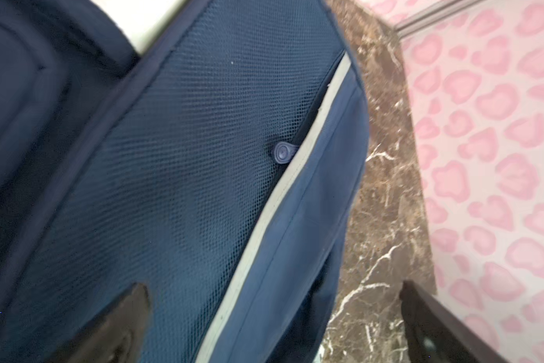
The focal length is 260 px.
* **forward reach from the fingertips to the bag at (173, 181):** 4 cm
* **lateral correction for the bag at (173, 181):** Left
